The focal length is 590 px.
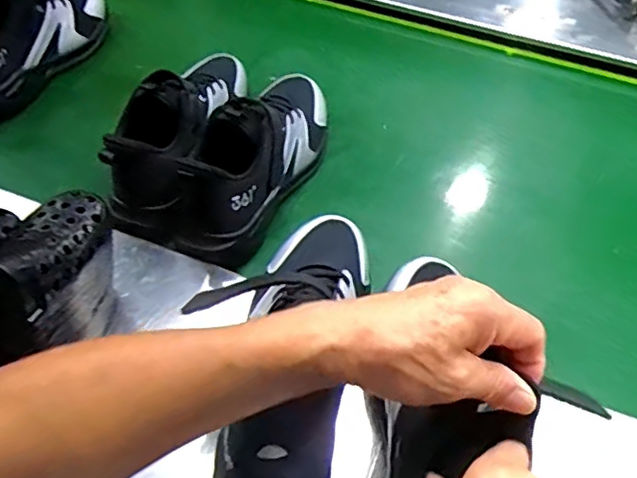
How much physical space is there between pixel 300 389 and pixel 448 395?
8.0 cm

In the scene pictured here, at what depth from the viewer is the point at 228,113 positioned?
57.8cm

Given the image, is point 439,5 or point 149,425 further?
point 439,5

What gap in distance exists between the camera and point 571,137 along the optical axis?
810mm

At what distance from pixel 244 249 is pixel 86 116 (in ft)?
1.337

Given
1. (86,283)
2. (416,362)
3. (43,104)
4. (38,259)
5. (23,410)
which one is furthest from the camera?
(43,104)

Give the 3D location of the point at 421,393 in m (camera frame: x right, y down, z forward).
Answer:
(0.055, 0.083, 0.319)

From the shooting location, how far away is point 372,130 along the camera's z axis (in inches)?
32.32

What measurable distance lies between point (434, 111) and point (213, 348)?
659 mm

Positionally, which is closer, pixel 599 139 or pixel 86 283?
pixel 86 283

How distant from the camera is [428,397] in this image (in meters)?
0.322

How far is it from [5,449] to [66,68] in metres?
0.661

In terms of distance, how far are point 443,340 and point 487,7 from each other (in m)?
0.871

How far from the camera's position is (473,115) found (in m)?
0.864

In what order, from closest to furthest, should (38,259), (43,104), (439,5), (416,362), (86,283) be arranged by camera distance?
(416,362)
(38,259)
(86,283)
(43,104)
(439,5)

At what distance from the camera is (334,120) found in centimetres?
81.3

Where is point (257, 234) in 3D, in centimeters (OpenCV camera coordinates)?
(-6.3, -0.4, 61.5)

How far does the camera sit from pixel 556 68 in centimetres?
90.5

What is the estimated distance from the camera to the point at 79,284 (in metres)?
0.446

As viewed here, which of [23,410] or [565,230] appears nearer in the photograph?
[23,410]

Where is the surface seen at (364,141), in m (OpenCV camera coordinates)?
(0.063, -0.134, 0.809)

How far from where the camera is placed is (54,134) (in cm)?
82.0

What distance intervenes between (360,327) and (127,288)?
32.9cm
